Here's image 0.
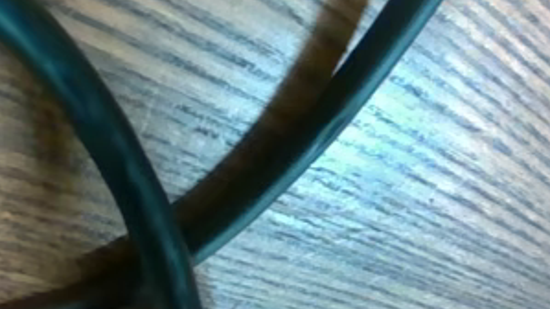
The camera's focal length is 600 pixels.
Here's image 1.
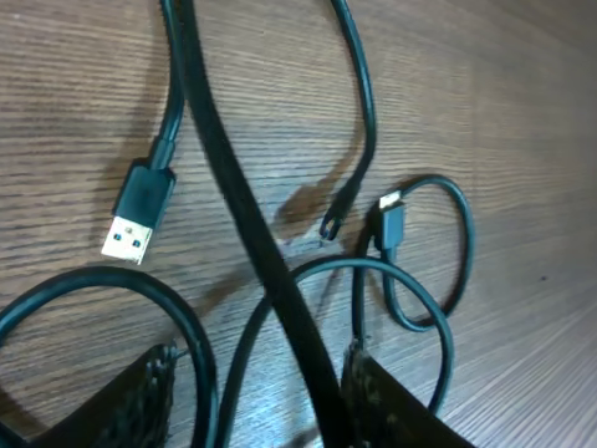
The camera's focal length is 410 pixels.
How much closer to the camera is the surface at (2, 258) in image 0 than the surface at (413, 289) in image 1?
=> 136 millimetres
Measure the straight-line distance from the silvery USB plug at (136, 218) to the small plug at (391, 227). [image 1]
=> 125 millimetres
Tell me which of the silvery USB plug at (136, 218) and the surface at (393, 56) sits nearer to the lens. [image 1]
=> the silvery USB plug at (136, 218)
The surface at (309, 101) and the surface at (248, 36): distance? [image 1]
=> 38 millimetres
